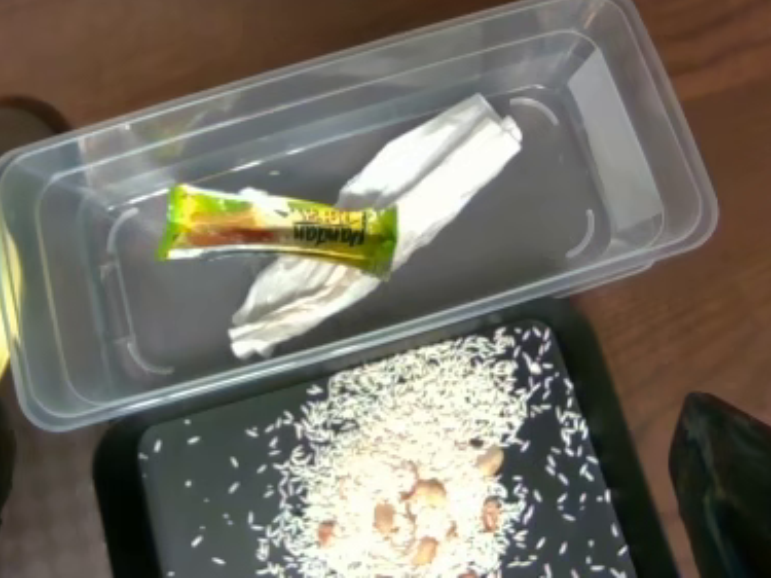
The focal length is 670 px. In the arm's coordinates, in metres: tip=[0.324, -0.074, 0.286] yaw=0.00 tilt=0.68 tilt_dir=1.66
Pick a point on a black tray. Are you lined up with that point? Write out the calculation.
Black tray: pixel (118, 476)
Going straight down, the gripper lands at: (374, 391)
Offset right in the picture ≈ -0.144 m
Offset up in the picture ≈ -0.047 m
Picture right, in the arm's axes = (cos(yaw), sin(yaw)) = (cos(0.00), sin(0.00)) = (1.000, 0.000)
Picture up, in the arm's axes = (-sin(yaw), cos(yaw)) = (0.000, 1.000)
Move = offset right × picture right + offset up × picture up = -0.144 × (1.000, 0.000) + (-0.047) × (0.000, 1.000) = (-0.144, -0.047) m
New position = tip + move = (0.324, -0.074) + (-0.144, -0.047) = (0.180, -0.121) m
Distance to move = √((-0.144)² + (-0.047)²) = 0.151 m
Lined up (within 0.02 m)? 0.151 ≥ 0.02, so no
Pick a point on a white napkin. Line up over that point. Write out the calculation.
White napkin: pixel (432, 167)
Going straight down, the gripper lands at: (374, 391)
Offset right in the picture ≈ 0.034 m
Offset up in the picture ≈ 0.123 m
Picture right, in the arm's axes = (cos(yaw), sin(yaw)) = (cos(0.00), sin(0.00)) = (1.000, 0.000)
Picture up, in the arm's axes = (-sin(yaw), cos(yaw)) = (0.000, 1.000)
Move = offset right × picture right + offset up × picture up = 0.034 × (1.000, 0.000) + 0.123 × (0.000, 1.000) = (0.034, 0.123) m
New position = tip + move = (0.324, -0.074) + (0.034, 0.123) = (0.358, 0.049) m
Distance to move = √(0.034² + 0.123²) = 0.128 m
Lined up already (within 0.02 m)? 0.128 ≥ 0.02, so no
